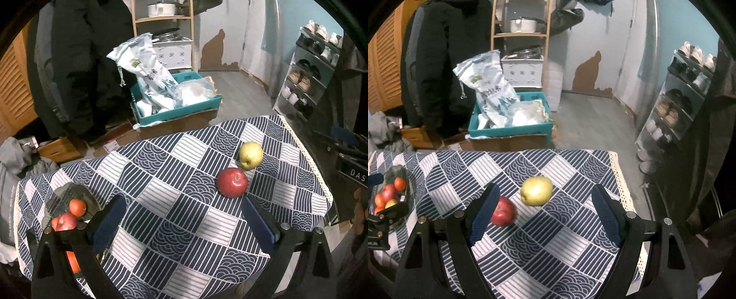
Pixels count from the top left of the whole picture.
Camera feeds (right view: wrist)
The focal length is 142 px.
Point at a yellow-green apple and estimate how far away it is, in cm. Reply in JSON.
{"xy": [537, 190], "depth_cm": 30.0}
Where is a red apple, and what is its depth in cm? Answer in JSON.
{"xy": [504, 212], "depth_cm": 26.3}
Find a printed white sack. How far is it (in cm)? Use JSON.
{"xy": [492, 92], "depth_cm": 55.5}
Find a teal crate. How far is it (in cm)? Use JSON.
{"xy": [511, 131], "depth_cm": 54.5}
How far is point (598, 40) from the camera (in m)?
1.129
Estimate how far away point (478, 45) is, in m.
0.502
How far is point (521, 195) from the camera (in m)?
0.314
